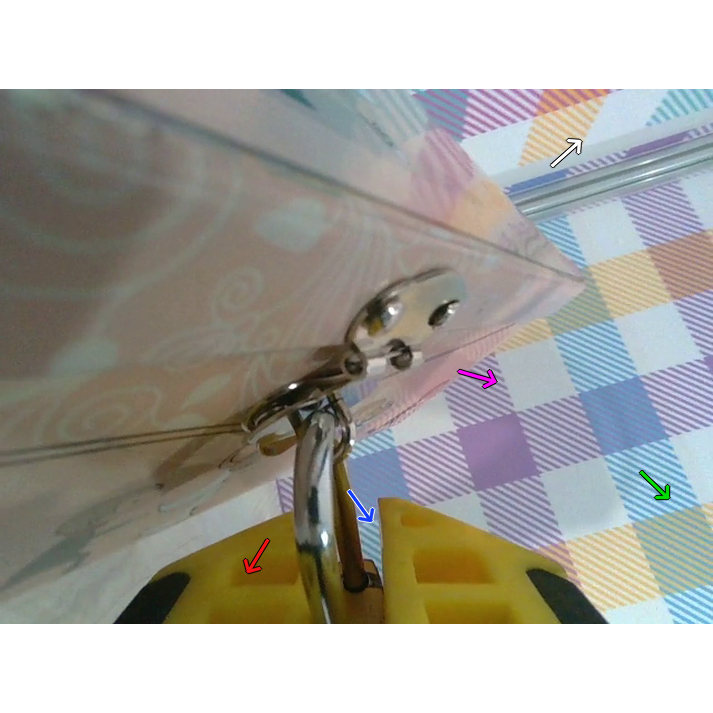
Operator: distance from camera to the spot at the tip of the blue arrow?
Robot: 60.5 cm
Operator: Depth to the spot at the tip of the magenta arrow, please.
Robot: 63.2 cm
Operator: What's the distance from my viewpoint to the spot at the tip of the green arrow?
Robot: 56.3 cm
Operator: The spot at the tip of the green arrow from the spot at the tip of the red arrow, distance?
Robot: 66.8 cm
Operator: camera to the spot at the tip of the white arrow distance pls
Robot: 57.9 cm
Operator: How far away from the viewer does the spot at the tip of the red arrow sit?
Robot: 7.3 cm
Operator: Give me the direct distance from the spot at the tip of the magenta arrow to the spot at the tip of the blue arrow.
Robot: 26.4 cm
